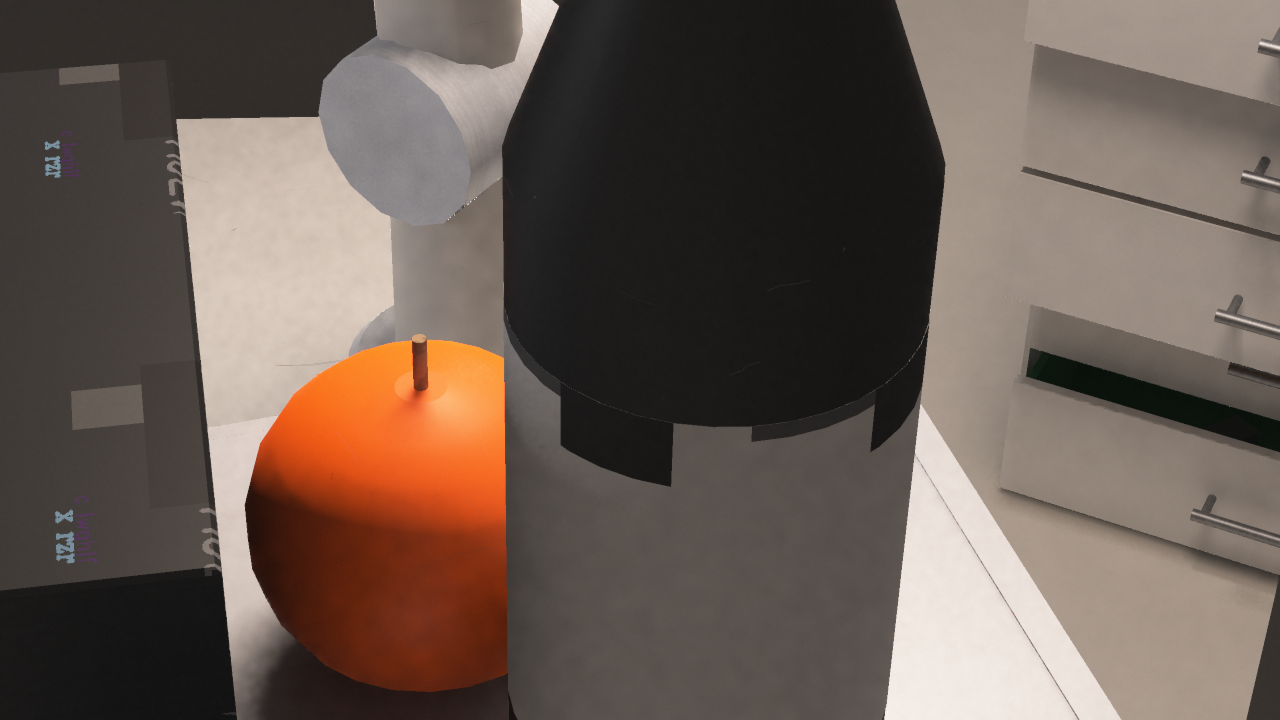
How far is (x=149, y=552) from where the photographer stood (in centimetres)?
34.8

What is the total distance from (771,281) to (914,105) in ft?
0.104

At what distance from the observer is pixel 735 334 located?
13.29 inches

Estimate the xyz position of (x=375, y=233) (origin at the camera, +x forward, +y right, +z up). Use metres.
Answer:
(1.138, -0.114, 0.055)

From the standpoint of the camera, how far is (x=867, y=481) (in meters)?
0.364

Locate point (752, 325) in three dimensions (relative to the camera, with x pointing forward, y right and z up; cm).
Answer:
(33.7, 1.4, 0.4)

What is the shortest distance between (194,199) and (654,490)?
0.829 m

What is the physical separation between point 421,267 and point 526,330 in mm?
614

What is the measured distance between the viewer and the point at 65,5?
1166 millimetres

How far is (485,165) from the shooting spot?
916 millimetres

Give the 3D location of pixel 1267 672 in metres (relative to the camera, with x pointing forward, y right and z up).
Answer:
(1.485, 0.354, -0.176)

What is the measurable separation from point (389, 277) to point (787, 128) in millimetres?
795

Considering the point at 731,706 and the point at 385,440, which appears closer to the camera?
the point at 731,706

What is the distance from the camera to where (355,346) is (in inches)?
40.16

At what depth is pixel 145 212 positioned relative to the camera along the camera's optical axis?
41.0 centimetres

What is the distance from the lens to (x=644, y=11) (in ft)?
1.068

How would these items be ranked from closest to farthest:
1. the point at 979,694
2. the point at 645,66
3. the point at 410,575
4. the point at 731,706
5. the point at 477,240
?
the point at 645,66, the point at 731,706, the point at 410,575, the point at 979,694, the point at 477,240

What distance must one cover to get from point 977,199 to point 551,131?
100.37 inches

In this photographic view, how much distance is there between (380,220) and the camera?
1146 millimetres

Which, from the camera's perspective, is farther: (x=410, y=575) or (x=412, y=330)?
(x=412, y=330)

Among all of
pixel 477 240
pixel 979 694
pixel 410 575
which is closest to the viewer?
pixel 410 575

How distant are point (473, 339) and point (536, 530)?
0.610m

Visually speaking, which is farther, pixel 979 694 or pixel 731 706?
pixel 979 694
